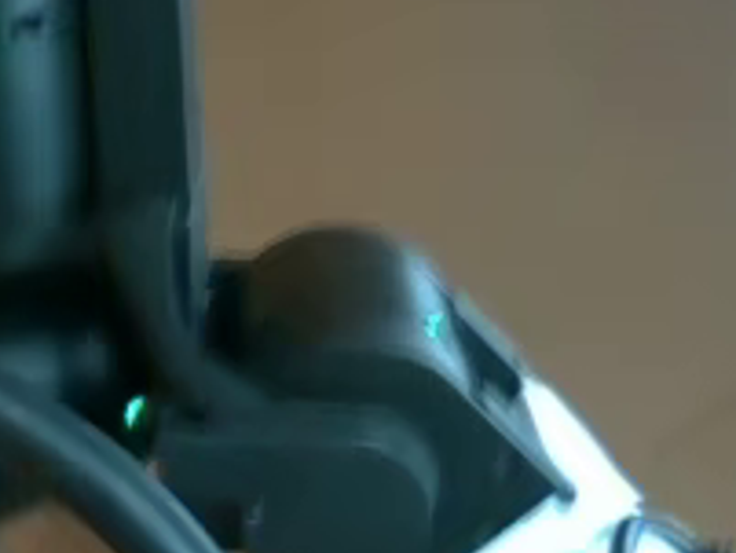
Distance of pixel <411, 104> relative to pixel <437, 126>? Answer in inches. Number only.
1.0
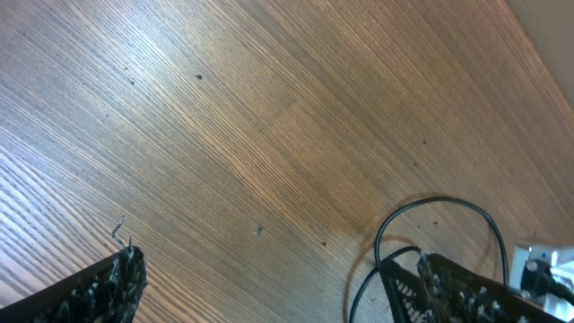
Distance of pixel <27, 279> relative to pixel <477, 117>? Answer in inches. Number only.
20.5
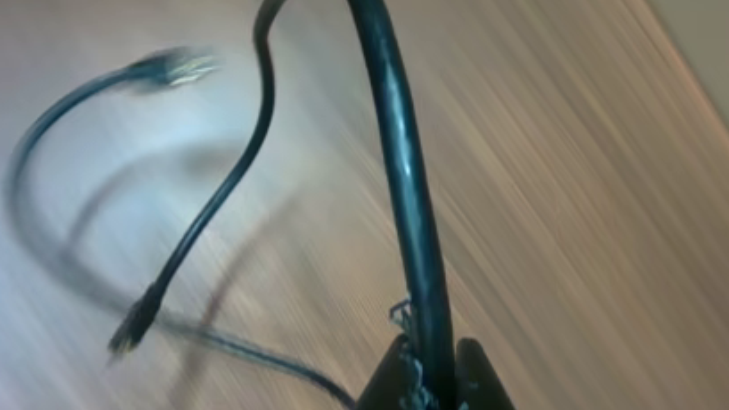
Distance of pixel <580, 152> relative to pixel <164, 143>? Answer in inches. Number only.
10.7
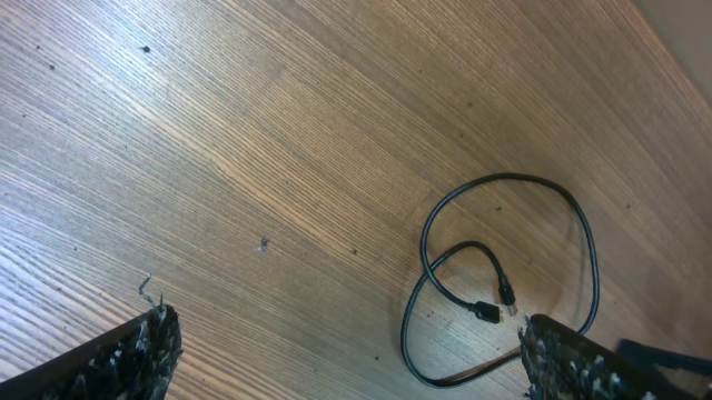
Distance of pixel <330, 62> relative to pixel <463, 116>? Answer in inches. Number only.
5.1
